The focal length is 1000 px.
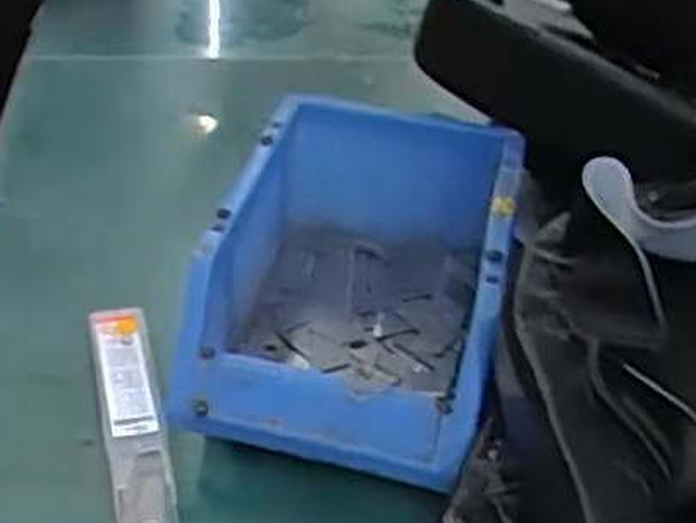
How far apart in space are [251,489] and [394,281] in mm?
151

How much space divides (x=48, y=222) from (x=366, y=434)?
0.224 meters

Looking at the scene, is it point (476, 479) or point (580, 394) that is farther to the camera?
point (476, 479)

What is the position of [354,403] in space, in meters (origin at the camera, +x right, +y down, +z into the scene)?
(0.002, 0.054, 0.381)

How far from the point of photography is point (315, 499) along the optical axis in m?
0.381

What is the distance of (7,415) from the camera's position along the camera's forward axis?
1.353 ft

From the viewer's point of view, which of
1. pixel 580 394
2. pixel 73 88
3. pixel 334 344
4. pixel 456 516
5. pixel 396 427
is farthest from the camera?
pixel 73 88

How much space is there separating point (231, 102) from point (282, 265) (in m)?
0.216

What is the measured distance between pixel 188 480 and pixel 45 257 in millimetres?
160

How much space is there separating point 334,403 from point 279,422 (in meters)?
0.023

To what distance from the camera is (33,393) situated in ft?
1.397

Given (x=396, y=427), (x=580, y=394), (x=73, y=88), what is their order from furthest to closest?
(x=73, y=88) > (x=396, y=427) > (x=580, y=394)

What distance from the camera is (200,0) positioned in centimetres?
77.9

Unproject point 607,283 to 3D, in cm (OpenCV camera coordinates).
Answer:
(8.0, 0.7, 32.0)

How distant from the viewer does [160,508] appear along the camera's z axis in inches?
14.77

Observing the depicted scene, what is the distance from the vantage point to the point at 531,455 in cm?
33.9

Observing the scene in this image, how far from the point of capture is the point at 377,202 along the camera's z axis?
1.649 ft

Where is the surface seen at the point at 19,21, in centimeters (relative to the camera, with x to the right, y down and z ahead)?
(-24.7, -18.2, 73.0)

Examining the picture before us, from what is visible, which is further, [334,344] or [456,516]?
[334,344]

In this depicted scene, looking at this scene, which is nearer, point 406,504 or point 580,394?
point 580,394

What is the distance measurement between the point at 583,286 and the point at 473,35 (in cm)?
24.7

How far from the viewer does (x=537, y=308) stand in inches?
12.93

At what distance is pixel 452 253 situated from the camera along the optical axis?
486mm
